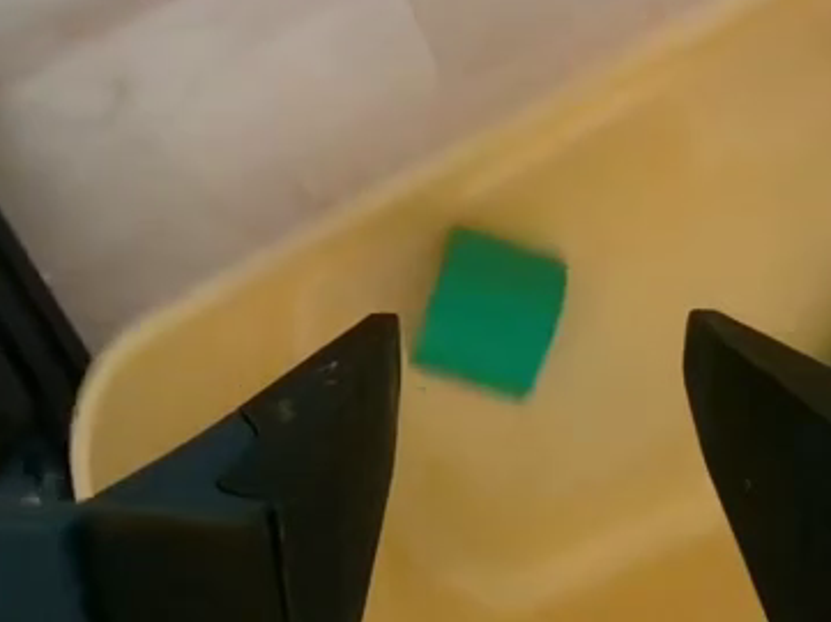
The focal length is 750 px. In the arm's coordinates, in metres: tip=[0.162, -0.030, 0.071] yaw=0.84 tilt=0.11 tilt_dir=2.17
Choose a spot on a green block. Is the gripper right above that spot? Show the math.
Green block: pixel (496, 302)
Going straight down, the gripper lands at: (502, 219)
Offset right in the image ≈ -0.002 m
Offset up in the image ≈ -0.017 m
Image right, in the arm's axes = (cos(yaw), sin(yaw)) = (cos(0.84), sin(0.84)) = (0.667, 0.745)
Image up, in the arm's axes = (-sin(yaw), cos(yaw)) = (-0.745, 0.667)
Move = offset right × image right + offset up × image up = -0.002 × (0.667, 0.745) + (-0.017) × (-0.745, 0.667) = (0.011, -0.013) m
New position = tip + move = (0.162, -0.030) + (0.011, -0.013) = (0.173, -0.043) m
Distance to move = √(0.011² + (-0.013)²) = 0.017 m
Lined up (within 0.02 m)? 0.017 < 0.02, so yes
